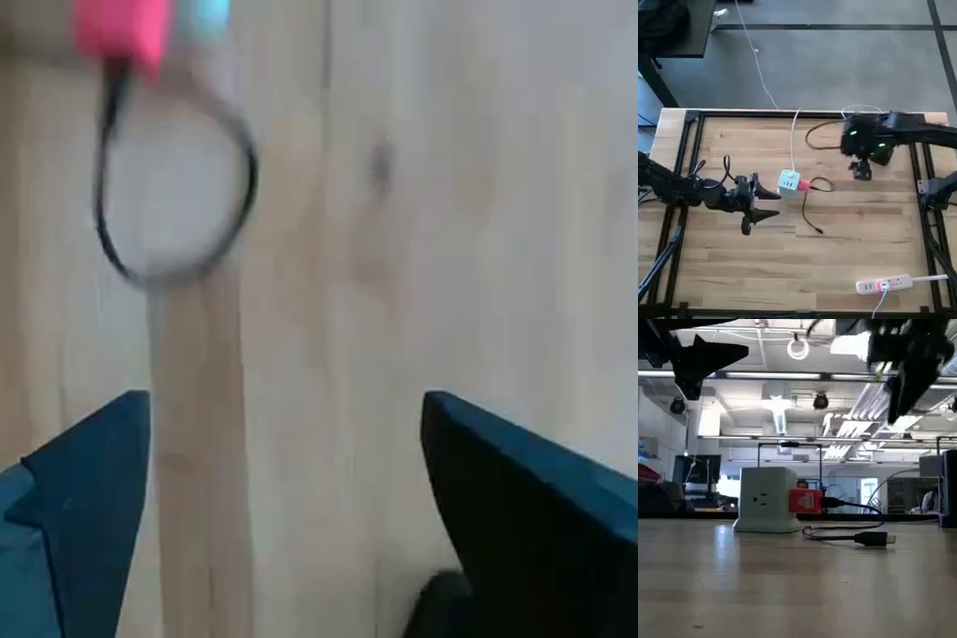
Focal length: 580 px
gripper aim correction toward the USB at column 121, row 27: 0.057 metres left; 0.083 metres up
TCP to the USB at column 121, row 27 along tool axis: 0.144 metres
